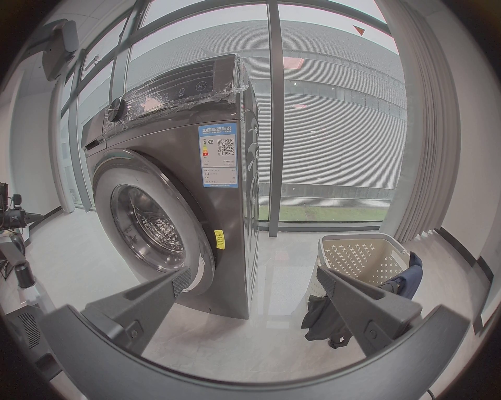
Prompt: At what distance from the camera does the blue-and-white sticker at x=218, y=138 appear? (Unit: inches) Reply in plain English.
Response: The blue-and-white sticker at x=218, y=138 sits 8.1 inches from the camera.

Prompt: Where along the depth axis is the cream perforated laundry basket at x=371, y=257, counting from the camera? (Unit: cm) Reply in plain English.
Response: In camera coordinates, the cream perforated laundry basket at x=371, y=257 has a depth of 48.0 centimetres.

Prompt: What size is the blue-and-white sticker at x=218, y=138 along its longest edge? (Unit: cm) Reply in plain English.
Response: The longest visible dimension of the blue-and-white sticker at x=218, y=138 is 10.7 centimetres.

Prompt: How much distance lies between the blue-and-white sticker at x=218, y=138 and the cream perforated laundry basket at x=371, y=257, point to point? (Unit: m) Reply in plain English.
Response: Measured point to point, the blue-and-white sticker at x=218, y=138 and the cream perforated laundry basket at x=371, y=257 are 0.776 metres apart.

